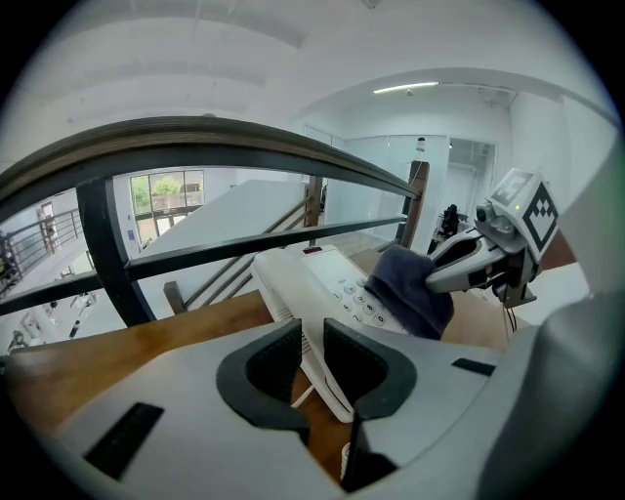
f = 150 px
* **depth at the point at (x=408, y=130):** 2.757 m
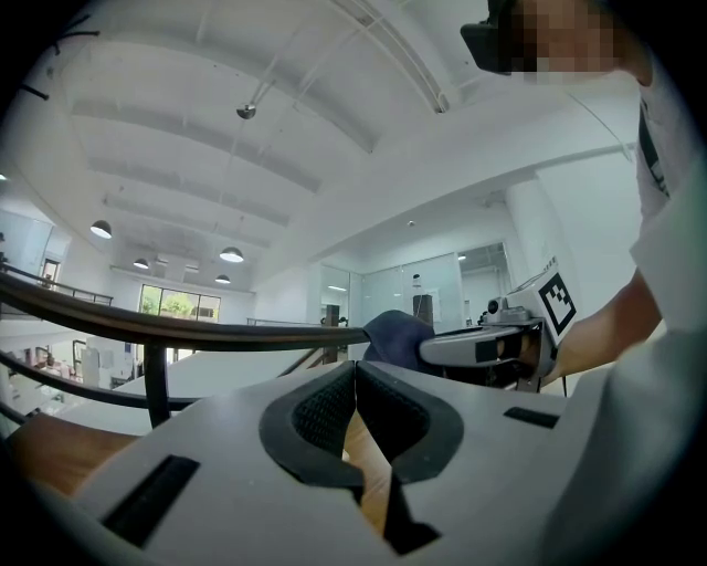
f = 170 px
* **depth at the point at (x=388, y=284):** 5.021 m
